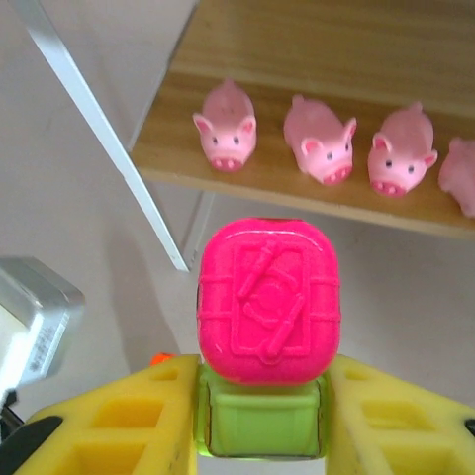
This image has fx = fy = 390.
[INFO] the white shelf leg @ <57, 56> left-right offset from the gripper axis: Left 0.081 m.
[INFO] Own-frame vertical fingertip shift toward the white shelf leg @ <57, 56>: Up.
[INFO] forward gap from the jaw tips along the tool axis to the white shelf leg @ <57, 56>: 0.098 m.
